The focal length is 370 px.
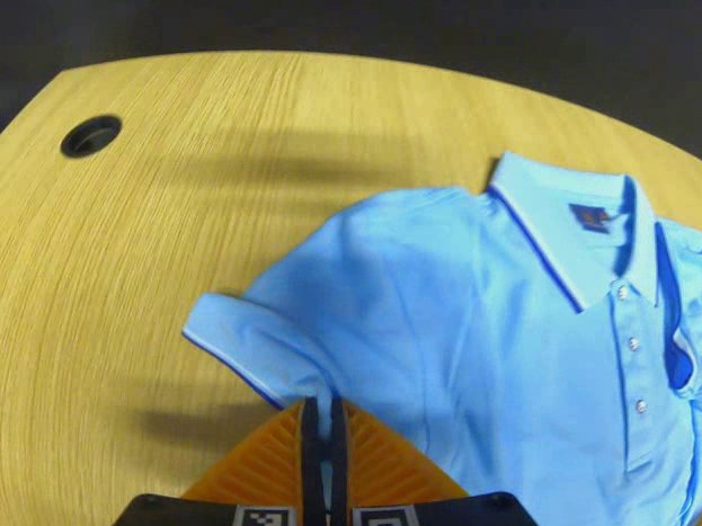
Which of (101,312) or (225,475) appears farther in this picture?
(101,312)

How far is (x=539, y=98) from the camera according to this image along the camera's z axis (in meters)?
0.311

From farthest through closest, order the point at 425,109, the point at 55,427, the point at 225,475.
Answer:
the point at 425,109 > the point at 55,427 > the point at 225,475

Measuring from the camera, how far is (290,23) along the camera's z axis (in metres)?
0.261

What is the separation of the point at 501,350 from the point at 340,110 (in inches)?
8.54

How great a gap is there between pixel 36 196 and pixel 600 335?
0.399 metres

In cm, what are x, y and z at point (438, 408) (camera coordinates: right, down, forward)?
(4.3, 7.8, 15.4)

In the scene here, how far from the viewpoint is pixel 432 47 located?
0.284m

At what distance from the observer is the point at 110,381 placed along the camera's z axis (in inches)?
5.41

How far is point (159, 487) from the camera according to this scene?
11.6cm

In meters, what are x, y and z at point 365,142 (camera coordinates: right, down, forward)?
(0.011, -0.094, 0.235)

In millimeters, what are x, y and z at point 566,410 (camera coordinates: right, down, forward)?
(123, 93, 161)

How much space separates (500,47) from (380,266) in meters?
0.288

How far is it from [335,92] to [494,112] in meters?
0.143

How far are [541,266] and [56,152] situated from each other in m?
0.367

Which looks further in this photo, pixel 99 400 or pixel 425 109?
pixel 425 109

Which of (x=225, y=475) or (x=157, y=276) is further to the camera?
(x=157, y=276)

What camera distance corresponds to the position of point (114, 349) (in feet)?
0.477

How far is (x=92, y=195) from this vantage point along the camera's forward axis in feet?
0.617

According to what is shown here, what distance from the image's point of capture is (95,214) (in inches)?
7.15

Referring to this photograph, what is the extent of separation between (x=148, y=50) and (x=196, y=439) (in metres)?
0.401

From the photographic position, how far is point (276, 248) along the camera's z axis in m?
0.185

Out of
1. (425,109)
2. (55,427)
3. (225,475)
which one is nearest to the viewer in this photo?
(225,475)
